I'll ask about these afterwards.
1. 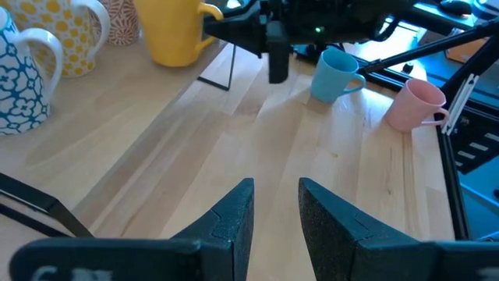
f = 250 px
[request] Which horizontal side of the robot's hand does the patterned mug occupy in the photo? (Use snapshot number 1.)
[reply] Left.
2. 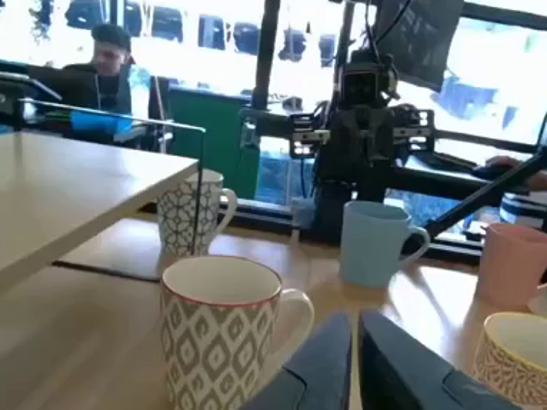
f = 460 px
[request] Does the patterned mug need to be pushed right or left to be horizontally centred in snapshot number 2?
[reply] Left.
